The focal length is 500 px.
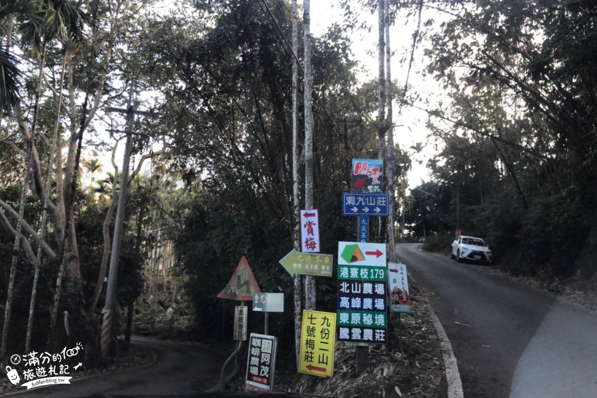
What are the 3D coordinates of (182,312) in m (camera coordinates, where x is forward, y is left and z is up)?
(37.44, 8.67, -8.56)

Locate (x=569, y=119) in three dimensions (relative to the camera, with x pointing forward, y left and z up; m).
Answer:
(15.19, -8.26, 2.42)

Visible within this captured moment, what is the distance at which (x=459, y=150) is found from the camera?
90.6ft

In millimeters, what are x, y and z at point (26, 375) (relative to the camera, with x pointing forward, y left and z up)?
(13461, 7339, -4769)

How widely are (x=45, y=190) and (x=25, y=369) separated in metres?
5.32

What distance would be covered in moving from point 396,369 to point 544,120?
1416 centimetres

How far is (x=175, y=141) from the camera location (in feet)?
48.4

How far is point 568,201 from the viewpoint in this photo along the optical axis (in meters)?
17.1

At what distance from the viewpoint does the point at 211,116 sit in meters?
14.4

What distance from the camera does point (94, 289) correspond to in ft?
62.4

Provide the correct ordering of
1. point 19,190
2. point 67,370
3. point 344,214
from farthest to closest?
point 19,190
point 67,370
point 344,214

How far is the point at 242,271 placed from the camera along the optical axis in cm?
931

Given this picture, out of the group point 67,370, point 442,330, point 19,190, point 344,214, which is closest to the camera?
point 344,214

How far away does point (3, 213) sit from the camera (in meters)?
15.7

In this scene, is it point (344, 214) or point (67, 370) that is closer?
point (344, 214)

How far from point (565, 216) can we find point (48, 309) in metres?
16.5

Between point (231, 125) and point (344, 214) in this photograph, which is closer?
point (344, 214)

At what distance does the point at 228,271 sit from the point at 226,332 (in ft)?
28.4

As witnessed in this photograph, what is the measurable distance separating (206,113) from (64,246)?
19.9ft

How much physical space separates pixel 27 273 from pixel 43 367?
3609mm

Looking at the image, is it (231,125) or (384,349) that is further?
(231,125)

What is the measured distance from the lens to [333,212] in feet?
42.3

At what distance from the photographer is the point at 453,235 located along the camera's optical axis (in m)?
38.1
